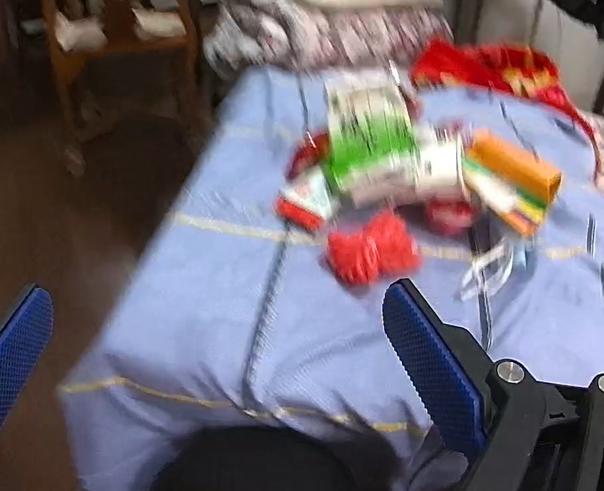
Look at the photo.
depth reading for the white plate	white plate not found
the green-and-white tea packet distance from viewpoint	345 millimetres
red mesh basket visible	no
